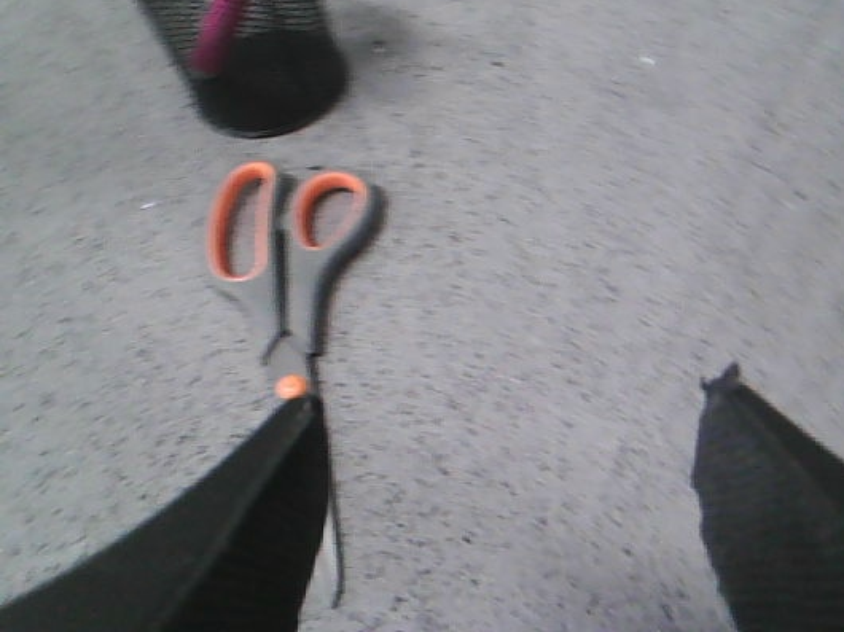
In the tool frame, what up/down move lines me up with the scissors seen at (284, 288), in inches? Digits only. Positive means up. -2.7
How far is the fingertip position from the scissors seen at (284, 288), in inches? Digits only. 9.3
